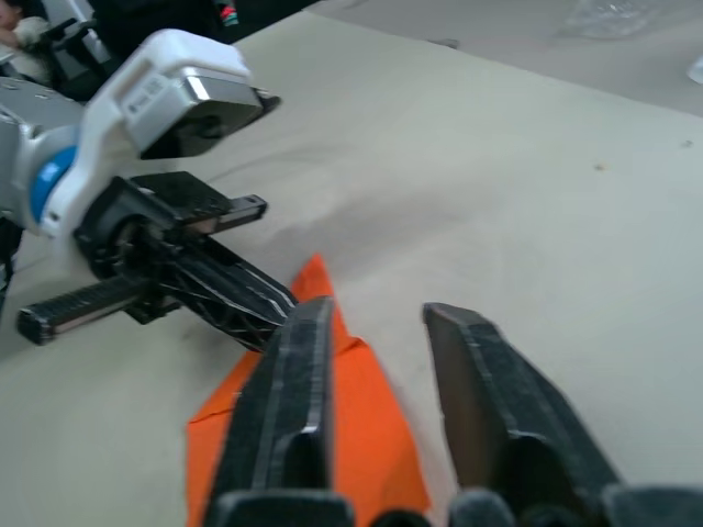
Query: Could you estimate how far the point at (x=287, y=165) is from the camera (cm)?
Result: approx. 29.7 cm
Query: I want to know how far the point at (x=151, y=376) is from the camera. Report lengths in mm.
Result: approx. 203 mm
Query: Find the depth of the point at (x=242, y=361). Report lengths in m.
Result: approx. 0.195 m
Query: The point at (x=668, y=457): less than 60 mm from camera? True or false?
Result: false
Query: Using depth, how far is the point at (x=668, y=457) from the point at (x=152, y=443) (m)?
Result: approx. 0.182 m
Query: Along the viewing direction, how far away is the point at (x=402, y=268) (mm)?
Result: approx. 198 mm
